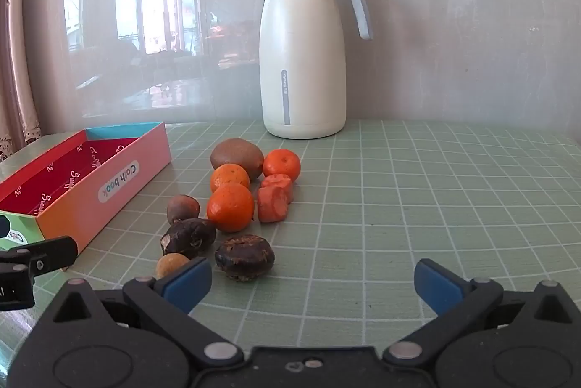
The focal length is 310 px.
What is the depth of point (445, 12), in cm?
44.0
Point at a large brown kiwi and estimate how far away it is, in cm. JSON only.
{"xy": [233, 150], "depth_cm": 31.6}
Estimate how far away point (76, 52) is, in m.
0.553
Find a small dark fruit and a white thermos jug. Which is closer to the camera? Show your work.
Small dark fruit: at (245, 257), depth ≈ 19.4 cm
White thermos jug: at (303, 76), depth ≈ 40.1 cm
Comparison: 19.4 < 40.1
Answer: small dark fruit
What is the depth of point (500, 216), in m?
0.260
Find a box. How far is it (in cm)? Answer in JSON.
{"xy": [70, 190], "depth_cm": 21.3}
